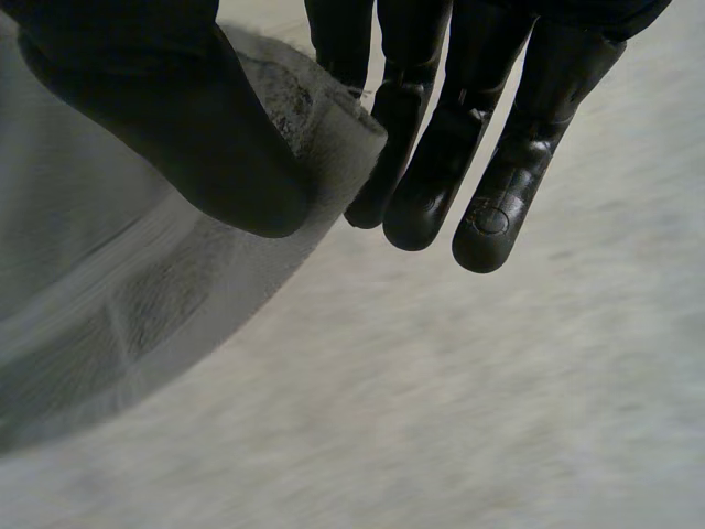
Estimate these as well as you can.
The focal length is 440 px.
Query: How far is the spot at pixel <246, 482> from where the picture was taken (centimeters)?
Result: 51.4
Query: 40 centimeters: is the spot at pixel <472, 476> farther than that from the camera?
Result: Yes
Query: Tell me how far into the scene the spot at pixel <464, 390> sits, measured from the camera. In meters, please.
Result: 0.585
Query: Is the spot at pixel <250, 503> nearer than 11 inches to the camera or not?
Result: No
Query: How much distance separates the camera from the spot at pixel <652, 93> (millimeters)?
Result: 706
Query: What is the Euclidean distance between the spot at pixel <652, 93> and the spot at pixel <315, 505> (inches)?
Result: 31.8
